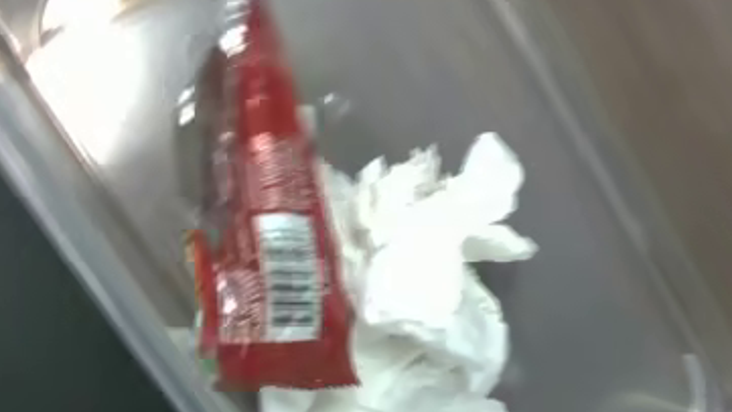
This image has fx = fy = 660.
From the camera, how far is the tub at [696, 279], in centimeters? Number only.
26.2

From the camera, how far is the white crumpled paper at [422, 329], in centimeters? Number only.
18.6

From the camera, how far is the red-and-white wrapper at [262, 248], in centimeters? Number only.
17.5

